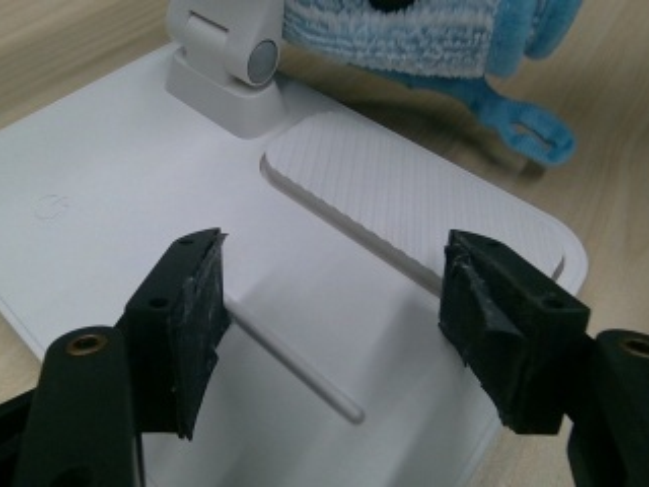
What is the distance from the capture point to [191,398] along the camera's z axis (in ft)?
0.234

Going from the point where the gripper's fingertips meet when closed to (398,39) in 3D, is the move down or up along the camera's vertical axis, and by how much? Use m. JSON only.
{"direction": "up", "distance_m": 0.067}

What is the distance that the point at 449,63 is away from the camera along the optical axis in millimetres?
132

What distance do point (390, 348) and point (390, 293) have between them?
0.044 ft

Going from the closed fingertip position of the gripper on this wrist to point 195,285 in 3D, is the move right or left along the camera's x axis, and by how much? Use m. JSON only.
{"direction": "left", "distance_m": 0.025}

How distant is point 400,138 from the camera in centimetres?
15.1

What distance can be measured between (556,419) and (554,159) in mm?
116

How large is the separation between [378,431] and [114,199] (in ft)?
0.321

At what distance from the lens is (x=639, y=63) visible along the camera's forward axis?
0.227 m

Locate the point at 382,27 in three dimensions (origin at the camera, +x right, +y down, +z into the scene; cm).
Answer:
(1.7, -6.3, 12.9)

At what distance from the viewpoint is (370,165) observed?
141mm

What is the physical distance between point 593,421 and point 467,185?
0.086 m

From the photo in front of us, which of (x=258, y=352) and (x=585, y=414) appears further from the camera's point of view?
(x=258, y=352)

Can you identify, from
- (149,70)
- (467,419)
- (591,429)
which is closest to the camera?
(591,429)

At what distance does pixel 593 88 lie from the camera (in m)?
0.211

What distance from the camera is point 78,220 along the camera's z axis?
12.4cm

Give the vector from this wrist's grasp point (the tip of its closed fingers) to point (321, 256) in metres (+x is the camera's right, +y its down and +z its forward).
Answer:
(-0.004, -0.004, 0.010)

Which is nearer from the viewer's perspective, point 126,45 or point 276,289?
point 276,289

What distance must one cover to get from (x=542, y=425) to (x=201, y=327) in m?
0.060

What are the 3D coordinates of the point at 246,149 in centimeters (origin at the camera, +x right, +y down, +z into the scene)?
(-2.6, -3.1, 14.5)

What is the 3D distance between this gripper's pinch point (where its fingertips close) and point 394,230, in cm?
2.4

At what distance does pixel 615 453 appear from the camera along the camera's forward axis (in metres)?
0.061

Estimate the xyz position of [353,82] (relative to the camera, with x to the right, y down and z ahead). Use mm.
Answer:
(13, -73, 200)

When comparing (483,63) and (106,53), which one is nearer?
(483,63)

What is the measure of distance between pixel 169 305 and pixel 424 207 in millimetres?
88

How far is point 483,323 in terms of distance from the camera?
0.078 metres

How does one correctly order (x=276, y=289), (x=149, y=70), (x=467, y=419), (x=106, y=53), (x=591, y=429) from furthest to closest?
(x=106, y=53), (x=149, y=70), (x=276, y=289), (x=467, y=419), (x=591, y=429)
